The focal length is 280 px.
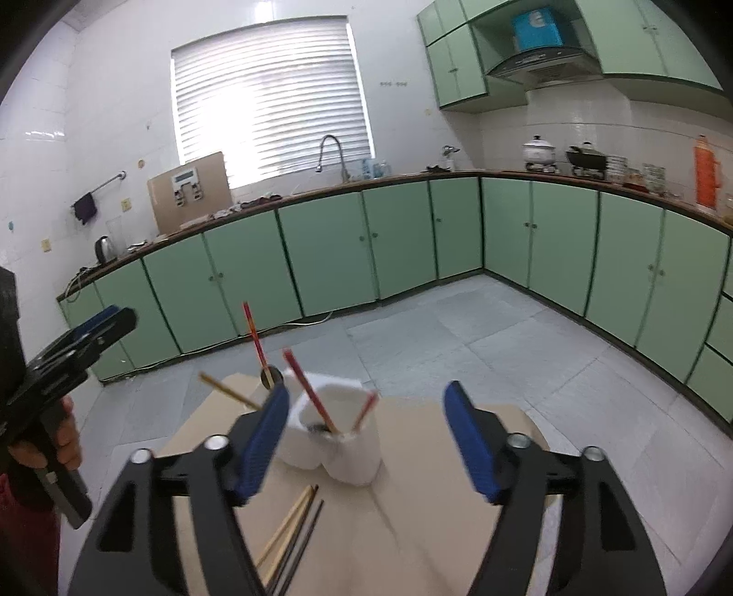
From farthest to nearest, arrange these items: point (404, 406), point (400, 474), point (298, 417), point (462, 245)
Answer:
1. point (462, 245)
2. point (404, 406)
3. point (400, 474)
4. point (298, 417)

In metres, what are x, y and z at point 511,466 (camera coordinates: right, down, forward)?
(0.043, 0.046, 0.067)

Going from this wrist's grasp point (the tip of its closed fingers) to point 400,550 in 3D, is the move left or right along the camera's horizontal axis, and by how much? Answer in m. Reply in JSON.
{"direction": "right", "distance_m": 0.036}

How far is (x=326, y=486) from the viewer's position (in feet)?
1.02

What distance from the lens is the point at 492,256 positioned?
6.168 ft

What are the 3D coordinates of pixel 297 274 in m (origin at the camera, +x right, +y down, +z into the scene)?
(-0.399, -0.221, 1.592)

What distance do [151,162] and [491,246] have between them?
2.60m

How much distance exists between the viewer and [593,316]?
114.6 cm

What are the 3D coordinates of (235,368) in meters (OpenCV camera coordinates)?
(-0.733, 0.315, 1.435)

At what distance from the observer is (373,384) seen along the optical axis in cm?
119.6

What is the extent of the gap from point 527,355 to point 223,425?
1250 millimetres

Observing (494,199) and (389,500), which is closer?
(389,500)

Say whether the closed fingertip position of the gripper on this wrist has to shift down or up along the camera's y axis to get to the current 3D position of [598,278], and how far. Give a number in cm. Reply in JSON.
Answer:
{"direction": "up", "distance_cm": 20.8}

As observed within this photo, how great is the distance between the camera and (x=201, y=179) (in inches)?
53.80

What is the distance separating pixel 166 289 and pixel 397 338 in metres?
1.38

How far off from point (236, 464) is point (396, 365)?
1.25 meters

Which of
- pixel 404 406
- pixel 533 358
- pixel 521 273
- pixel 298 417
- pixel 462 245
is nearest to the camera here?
pixel 298 417

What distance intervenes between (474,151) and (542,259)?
1.39 m

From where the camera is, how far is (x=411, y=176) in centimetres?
157.2

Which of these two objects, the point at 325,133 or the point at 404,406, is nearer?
the point at 404,406

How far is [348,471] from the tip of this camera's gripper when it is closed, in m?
0.21

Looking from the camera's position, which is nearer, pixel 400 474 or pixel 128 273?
pixel 400 474

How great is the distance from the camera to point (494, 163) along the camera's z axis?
6.988 feet

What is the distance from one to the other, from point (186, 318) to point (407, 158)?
79.33 inches

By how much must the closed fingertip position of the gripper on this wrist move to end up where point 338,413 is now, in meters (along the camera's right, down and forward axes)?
(-0.032, 0.077, 0.172)

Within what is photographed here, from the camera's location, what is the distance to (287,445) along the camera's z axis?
0.30 meters

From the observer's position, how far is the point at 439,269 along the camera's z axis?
190.8cm
